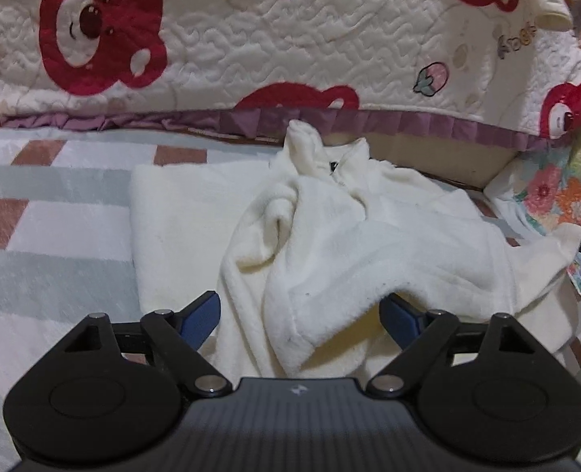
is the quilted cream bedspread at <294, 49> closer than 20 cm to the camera no
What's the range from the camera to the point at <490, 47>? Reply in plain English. It's about 39 cm away.
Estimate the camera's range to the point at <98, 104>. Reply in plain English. It's about 35 cm away.
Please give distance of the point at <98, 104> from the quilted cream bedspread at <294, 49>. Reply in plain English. I get 30 cm.
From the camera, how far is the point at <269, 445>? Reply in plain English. About 4 cm.
